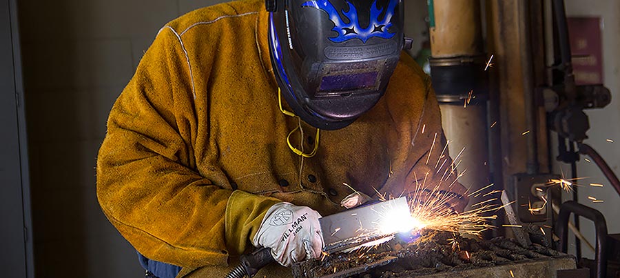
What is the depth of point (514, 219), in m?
1.825
